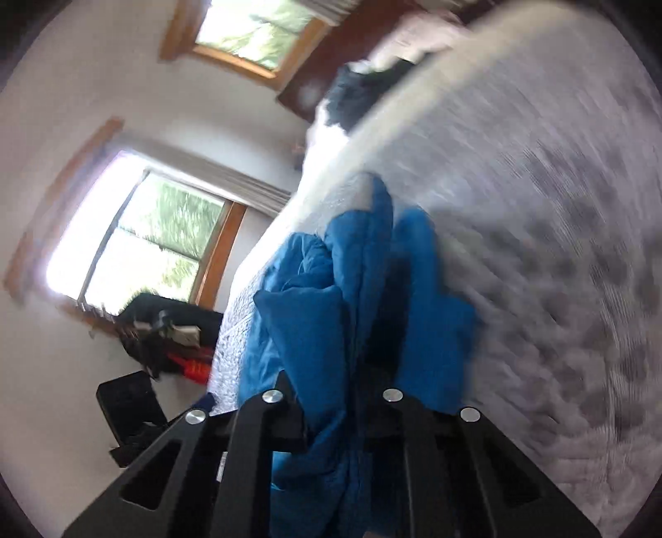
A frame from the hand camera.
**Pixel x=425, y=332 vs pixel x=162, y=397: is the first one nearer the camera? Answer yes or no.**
Yes

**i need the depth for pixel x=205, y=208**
7.6 feet

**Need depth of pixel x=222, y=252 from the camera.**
7.0 feet

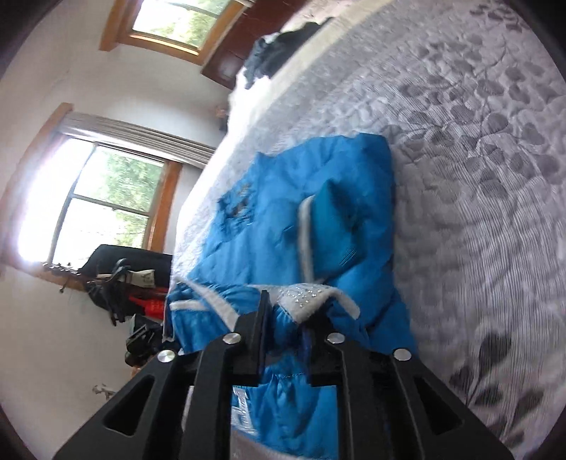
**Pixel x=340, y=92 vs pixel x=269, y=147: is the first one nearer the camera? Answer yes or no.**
Yes

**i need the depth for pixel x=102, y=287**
3.7 feet

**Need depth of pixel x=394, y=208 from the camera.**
0.5 feet

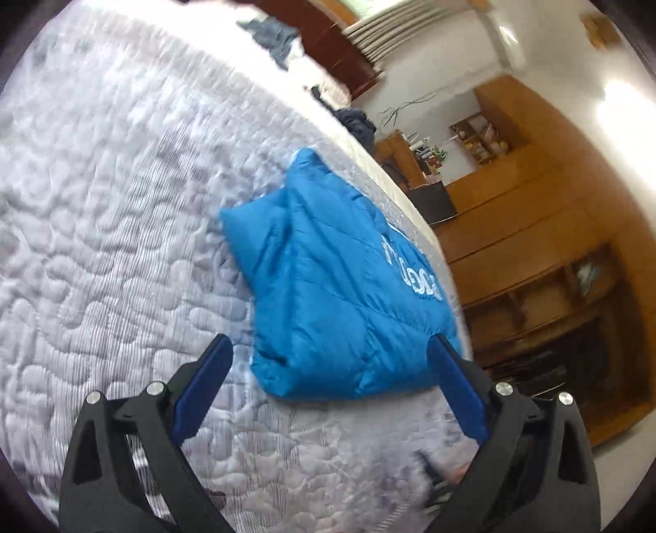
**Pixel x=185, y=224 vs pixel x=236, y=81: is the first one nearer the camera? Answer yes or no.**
Yes

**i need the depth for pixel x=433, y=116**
8.5 feet

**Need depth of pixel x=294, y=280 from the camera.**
0.6 feet

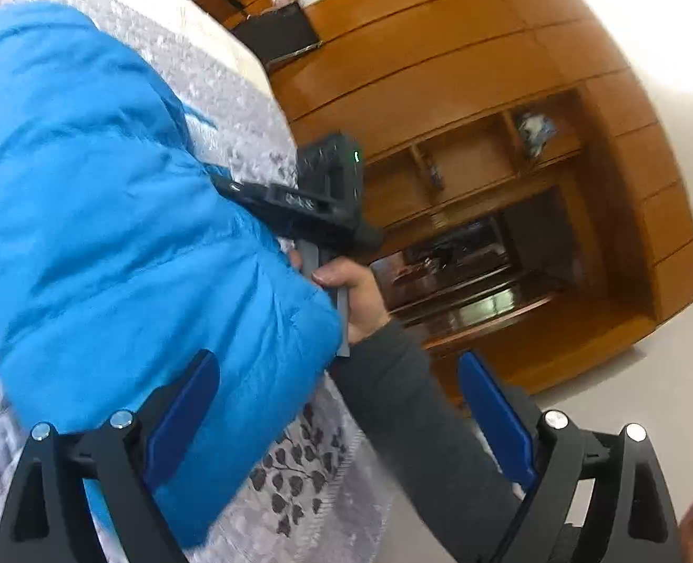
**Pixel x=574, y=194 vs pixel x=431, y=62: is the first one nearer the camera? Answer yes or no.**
No

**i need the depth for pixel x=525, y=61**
3.6 feet

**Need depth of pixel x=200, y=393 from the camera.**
0.3 feet

